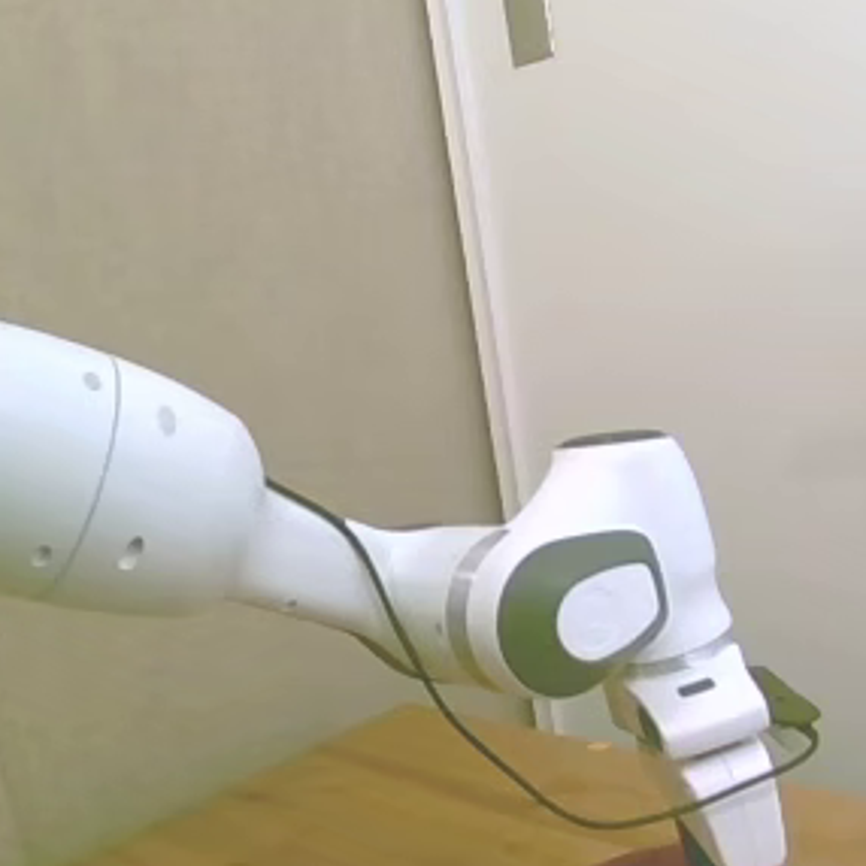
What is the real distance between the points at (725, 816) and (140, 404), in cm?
37.2
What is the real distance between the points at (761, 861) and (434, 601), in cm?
23.3
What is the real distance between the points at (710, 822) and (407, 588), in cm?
21.6
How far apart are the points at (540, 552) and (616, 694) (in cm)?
13.3
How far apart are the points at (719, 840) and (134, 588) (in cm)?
34.0
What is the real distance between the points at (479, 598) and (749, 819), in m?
0.194
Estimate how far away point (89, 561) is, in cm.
46.7
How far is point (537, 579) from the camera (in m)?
0.610
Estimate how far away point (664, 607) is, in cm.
65.3
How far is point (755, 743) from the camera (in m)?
0.665
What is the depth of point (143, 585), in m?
0.486
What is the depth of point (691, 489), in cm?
68.6
